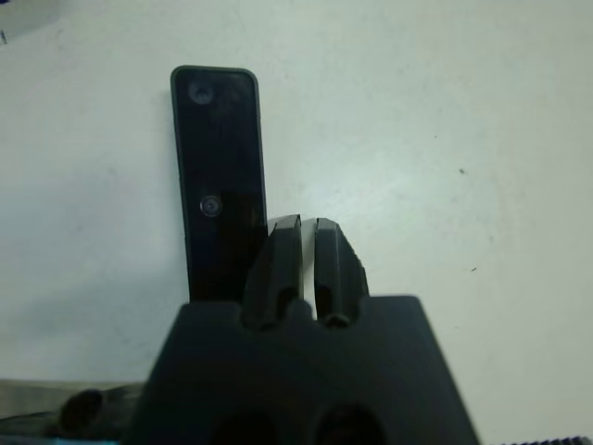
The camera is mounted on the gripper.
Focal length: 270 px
lens-to-point [214, 240] distance: 101 mm
point [422, 44] z-depth: 118 mm
camera depth of point [353, 19]: 111 mm
estimated depth of point [343, 168]: 116 mm
